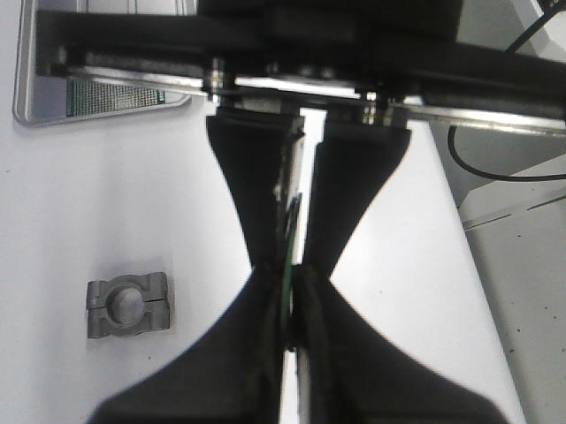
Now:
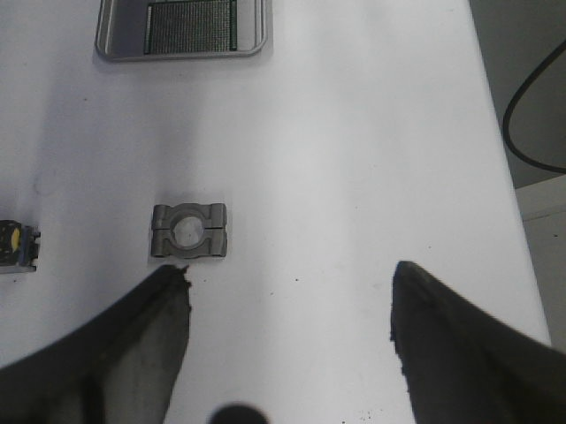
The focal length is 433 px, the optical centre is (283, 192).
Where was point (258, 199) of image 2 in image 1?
[200, 260]
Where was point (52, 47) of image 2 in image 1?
out of view
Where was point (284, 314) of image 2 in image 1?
hidden
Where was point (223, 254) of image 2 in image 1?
[166, 327]
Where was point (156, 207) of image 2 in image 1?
[89, 283]
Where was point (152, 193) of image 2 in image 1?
[86, 267]
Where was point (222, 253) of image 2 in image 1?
[165, 326]
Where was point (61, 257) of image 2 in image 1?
out of view
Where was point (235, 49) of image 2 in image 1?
[163, 101]
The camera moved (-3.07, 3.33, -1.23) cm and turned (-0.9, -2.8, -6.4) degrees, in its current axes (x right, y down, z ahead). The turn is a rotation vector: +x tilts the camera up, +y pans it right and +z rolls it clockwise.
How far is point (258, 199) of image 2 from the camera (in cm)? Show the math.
In image 1: (200, 260)
Lens distortion: small
Corrected for the turn = (200, 260) rotated by (0.9, 2.8, 6.4) degrees = (215, 244)
Disparity in y = 244 − 199 = 45 px
Pixels from centre = 244 − 192 = 52 px
Depth = (focal length × move down − pixels from centre × move ahead) / disparity = (433 × 3.33 − 52 × (-1.23)) / 45 = (1441.89 − (-63.96)) / 45 = 1505.85 / 45 = 33.5 cm
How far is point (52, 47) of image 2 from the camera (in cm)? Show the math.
In image 1: out of view, so can't triangulate
Depth by eye ≈ 38.7 cm
